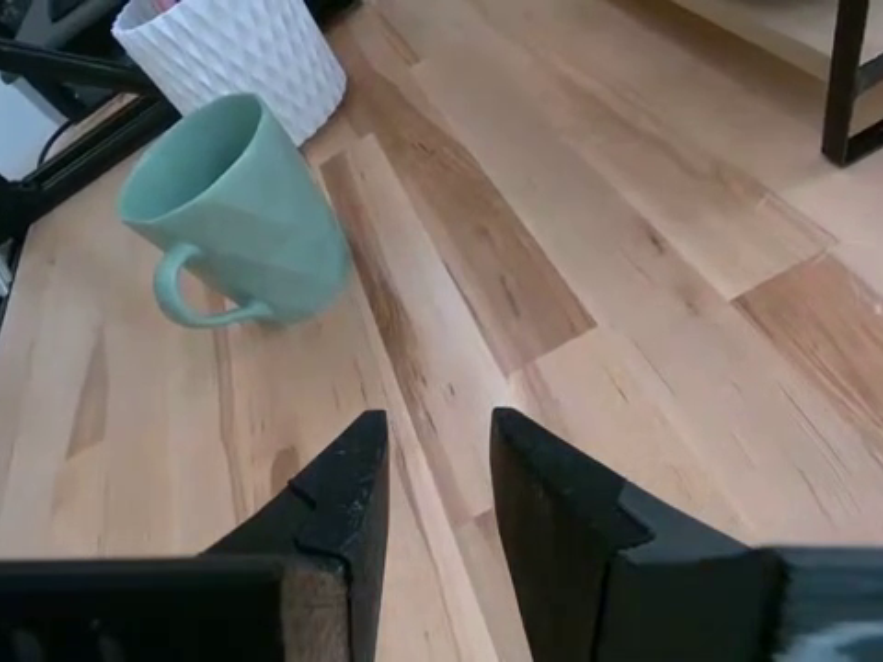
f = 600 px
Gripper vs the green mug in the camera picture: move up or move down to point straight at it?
up
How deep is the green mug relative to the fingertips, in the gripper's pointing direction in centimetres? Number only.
17.1
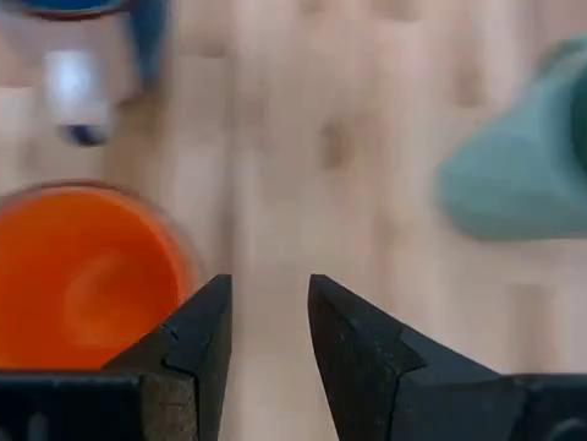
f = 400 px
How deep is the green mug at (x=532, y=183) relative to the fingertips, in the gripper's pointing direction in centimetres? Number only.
8.9
